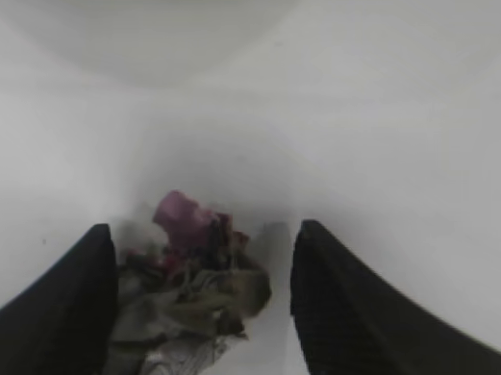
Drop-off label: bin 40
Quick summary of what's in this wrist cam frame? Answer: A blurry crumpled scrap with tan, pink and dark patches sits between two dark gripper fingers over a pale surface.
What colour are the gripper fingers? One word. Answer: Black
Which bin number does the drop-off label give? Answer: The drop-off label says bin 40.
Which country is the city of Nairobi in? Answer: Nairobi is in Kenya.
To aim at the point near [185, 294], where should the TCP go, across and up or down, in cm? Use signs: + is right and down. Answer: (-0.4, 0.8)
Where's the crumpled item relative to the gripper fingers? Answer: between the two fingers
